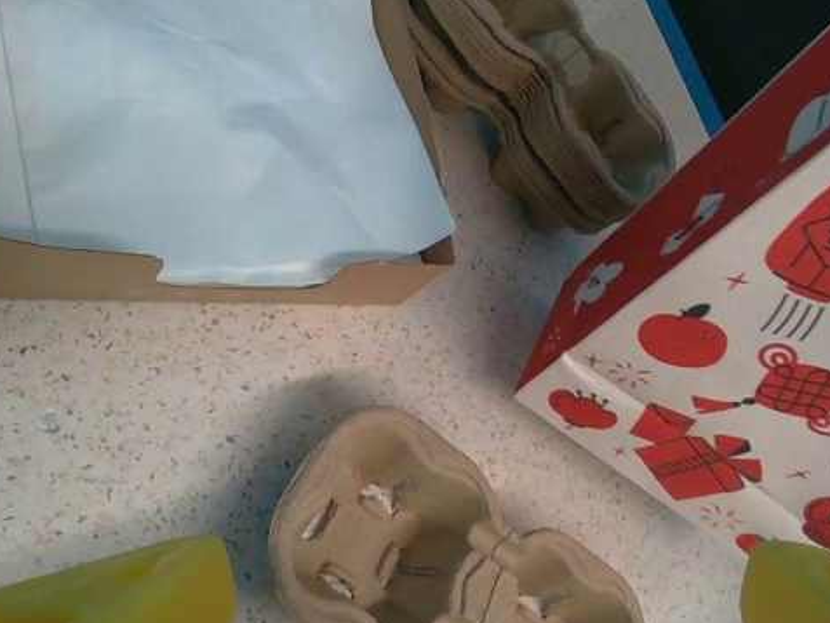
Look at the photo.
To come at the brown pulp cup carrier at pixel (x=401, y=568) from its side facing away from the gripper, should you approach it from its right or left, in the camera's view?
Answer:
Left
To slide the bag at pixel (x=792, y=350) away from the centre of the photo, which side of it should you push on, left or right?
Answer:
Left
